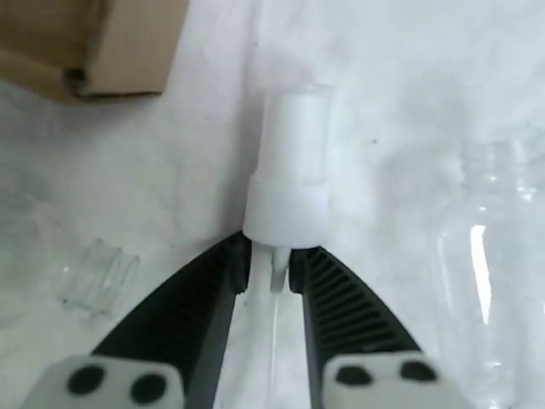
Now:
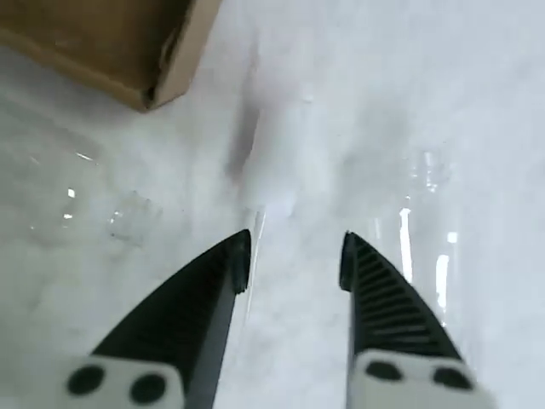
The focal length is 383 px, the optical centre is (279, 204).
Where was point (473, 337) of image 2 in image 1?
out of view
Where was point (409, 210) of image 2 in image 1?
[484, 227]
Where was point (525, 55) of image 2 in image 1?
out of view
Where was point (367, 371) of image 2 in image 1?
on the gripper
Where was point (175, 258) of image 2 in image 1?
hidden
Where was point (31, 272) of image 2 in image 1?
out of view
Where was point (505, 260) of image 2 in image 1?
out of view
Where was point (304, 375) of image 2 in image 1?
out of view
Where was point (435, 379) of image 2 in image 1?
on the gripper
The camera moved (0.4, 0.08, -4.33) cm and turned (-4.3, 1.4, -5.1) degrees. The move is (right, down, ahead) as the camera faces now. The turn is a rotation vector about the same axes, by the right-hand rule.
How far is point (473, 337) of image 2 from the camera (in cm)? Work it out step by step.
Same point in image 1: out of view, so can't triangulate
Depth ~ 18.3 cm
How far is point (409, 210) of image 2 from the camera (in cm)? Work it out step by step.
Same point in image 1: (484, 227)
Lens distortion: small
Without the rotation = (484, 227) rotated by (4.3, -1.4, 5.1) degrees = (470, 216)
Shift in x = 470 - 409 = 61 px
Pixels from centre = 470 - 279 = 191 px
Depth = (focal length * move right - pixels from centre * move ahead) / shift = (383 * 0.4 - 191 * (-4.33)) / 61 = (153.2 - (-827.03)) / 61 = 980.23 / 61 = 16.1 cm
